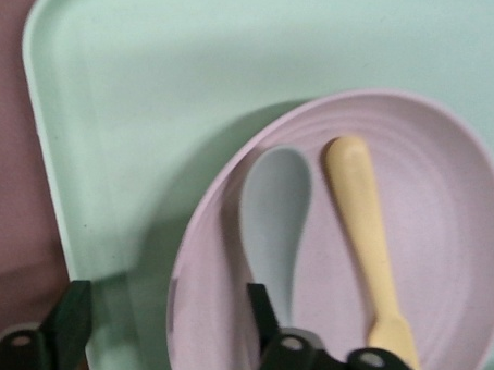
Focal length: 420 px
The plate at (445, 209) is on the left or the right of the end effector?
right

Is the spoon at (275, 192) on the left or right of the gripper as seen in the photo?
right

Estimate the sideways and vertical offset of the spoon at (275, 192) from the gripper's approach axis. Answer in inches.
right 1.9 inches / up 1.8 inches

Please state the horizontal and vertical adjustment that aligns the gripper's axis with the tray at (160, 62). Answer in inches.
left 0.2 inches / up 4.0 inches

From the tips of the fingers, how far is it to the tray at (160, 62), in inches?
~4.2 inches

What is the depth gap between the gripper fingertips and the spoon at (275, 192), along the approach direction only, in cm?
~2.9 centimetres

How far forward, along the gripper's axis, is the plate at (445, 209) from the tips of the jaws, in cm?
~6.9 centimetres

